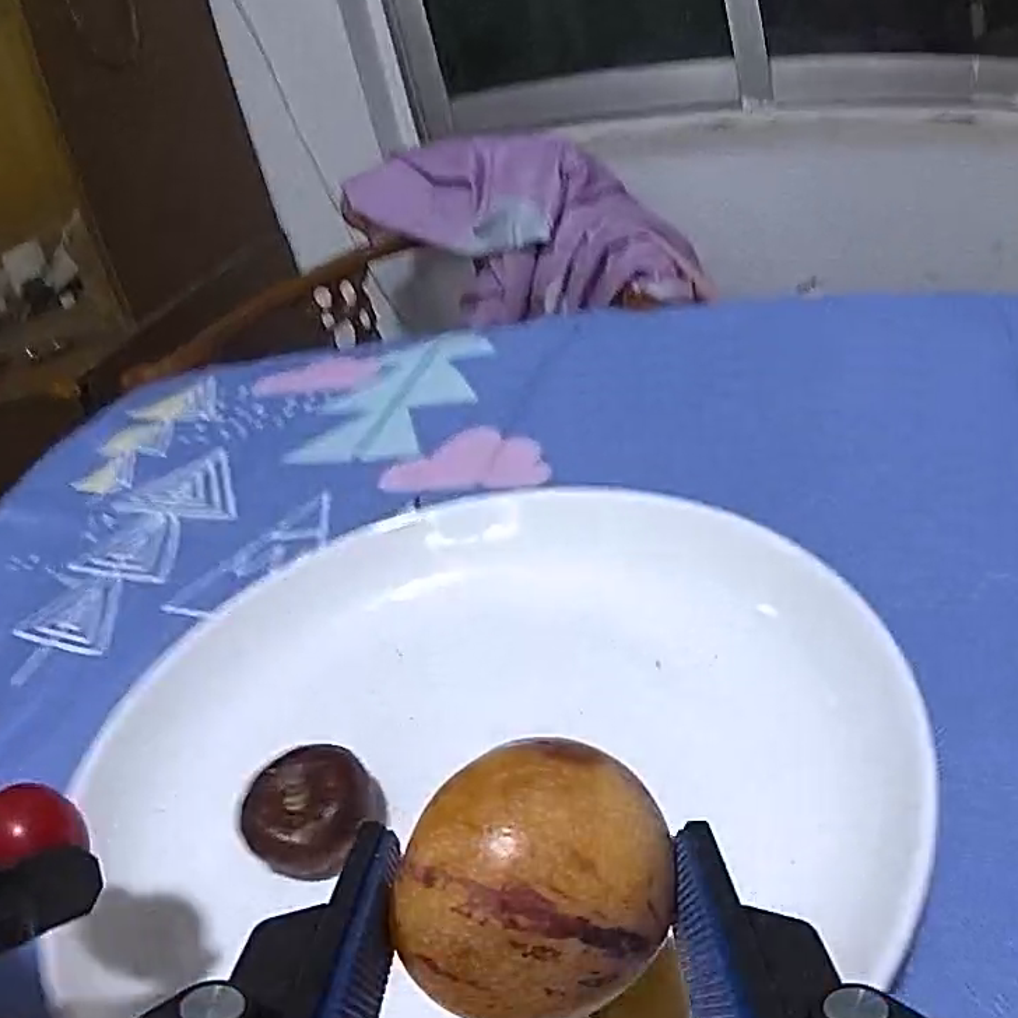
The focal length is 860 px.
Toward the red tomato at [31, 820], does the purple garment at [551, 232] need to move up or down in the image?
down
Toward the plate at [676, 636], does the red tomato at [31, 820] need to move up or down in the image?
up
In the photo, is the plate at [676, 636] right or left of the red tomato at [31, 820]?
right
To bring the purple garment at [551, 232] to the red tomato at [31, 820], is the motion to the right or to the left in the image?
left
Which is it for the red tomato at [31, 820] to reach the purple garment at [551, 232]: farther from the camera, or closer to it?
farther
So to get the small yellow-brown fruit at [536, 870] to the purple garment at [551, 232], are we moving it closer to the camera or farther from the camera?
farther
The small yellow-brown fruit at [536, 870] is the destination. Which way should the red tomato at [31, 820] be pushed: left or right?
right
